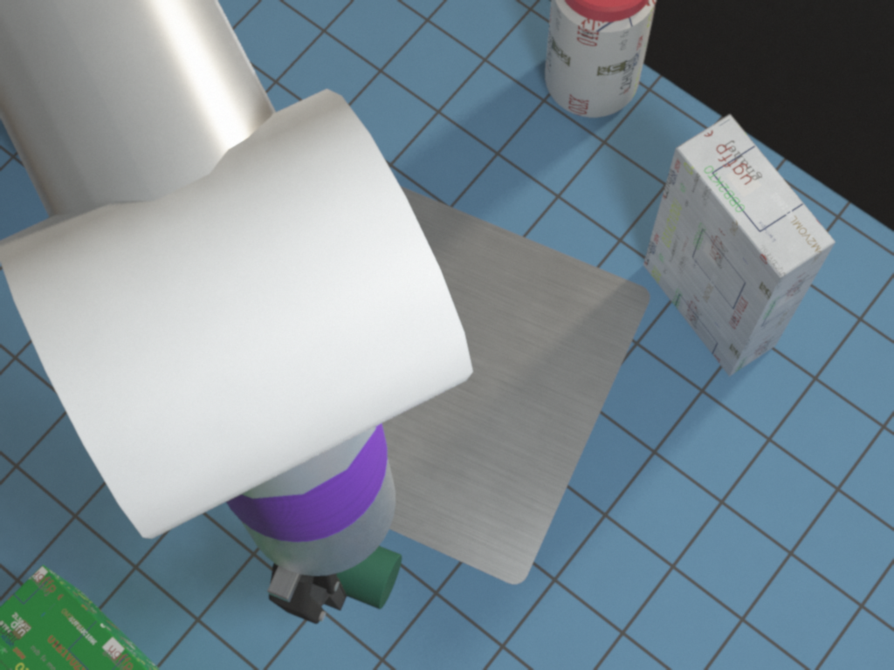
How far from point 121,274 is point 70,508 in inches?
21.01

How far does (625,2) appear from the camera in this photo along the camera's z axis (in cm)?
84.9

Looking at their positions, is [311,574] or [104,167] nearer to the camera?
[104,167]

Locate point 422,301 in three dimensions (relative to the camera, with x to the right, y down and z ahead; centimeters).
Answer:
(-0.6, -0.9, 39.9)

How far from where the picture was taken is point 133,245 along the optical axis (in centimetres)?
39.1

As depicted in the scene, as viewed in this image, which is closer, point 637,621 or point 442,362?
point 442,362

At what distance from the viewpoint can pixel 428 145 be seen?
38.04 inches

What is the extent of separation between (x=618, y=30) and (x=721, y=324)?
183 mm

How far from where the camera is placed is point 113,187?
1.333 feet

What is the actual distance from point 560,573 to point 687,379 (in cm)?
14.5

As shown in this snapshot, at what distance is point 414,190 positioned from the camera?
37.61 inches

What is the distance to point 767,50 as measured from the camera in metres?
1.38

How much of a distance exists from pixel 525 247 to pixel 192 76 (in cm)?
53.9

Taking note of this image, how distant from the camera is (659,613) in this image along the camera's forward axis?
0.86 meters

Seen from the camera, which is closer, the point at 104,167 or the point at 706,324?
the point at 104,167

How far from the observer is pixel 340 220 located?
39.2cm

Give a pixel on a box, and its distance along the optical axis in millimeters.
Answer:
(733, 244), 785 millimeters

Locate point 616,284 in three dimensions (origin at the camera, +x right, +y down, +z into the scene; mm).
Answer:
(107, -32, 930)
